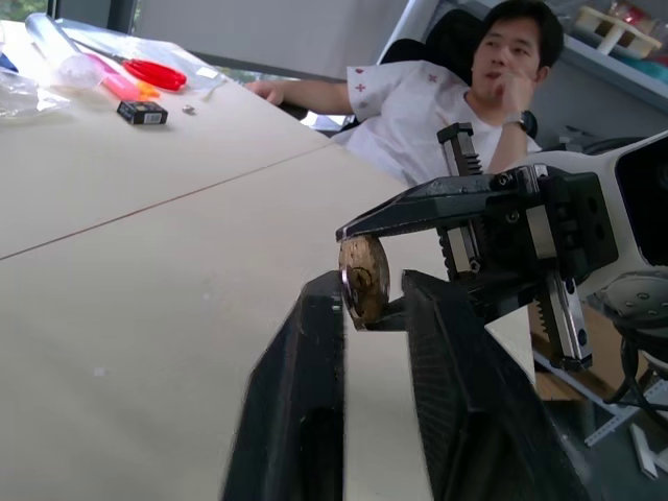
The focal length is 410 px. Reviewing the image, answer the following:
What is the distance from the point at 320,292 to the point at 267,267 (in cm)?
23.5

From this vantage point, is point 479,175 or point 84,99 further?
point 84,99

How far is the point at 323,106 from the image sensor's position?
966 mm

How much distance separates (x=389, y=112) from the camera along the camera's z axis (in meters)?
0.957

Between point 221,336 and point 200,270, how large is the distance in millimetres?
58

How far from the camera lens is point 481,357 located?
65mm

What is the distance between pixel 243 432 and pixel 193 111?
509 mm

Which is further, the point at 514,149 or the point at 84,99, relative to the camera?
the point at 514,149

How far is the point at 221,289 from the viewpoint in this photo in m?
0.274

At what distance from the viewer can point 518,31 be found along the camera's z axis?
876 mm

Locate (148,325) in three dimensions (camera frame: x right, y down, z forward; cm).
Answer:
(-10.3, 4.1, 22.7)

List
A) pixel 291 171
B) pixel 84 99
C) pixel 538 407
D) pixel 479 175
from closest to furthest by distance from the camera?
pixel 538 407 → pixel 479 175 → pixel 84 99 → pixel 291 171

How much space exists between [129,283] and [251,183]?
198 millimetres

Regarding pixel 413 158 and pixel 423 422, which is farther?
pixel 413 158

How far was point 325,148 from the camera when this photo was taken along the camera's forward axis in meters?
0.620

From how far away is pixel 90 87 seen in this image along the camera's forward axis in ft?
1.341

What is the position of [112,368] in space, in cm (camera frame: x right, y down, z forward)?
(-10.7, 5.7, 19.6)

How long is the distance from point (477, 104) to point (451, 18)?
0.238 m

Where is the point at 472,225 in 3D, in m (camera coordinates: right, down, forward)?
(0.053, -0.010, 0.155)

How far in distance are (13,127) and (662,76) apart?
1550 mm

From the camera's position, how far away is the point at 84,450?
6.41 inches

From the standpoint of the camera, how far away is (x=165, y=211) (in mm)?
315

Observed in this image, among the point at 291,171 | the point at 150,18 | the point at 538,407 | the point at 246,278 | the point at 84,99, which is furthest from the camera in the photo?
the point at 150,18
